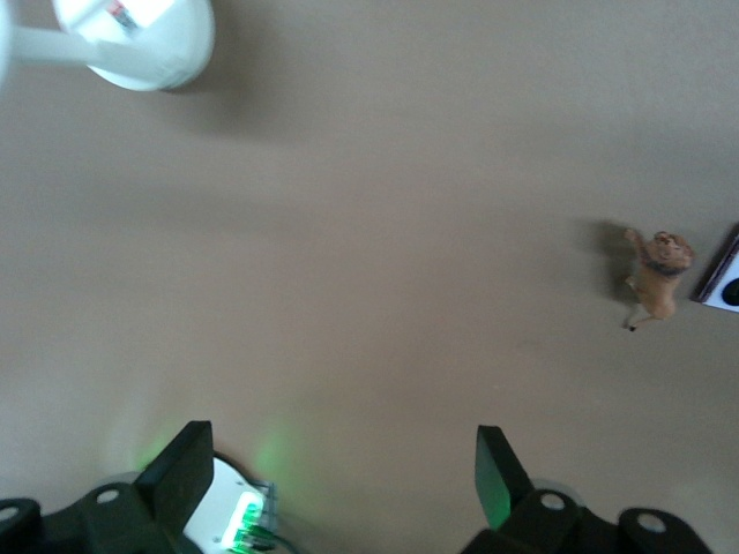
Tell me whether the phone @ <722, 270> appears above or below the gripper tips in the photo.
above
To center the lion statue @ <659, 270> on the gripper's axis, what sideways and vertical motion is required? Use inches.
right by 9.8 in and up by 2.1 in
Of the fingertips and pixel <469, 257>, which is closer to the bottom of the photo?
the fingertips
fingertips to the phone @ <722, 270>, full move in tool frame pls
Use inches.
right by 13.2 in, up by 2.0 in and forward by 10.1 in
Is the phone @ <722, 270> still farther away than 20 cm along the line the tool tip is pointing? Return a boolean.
true
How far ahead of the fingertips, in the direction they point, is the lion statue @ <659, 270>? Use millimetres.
213 mm
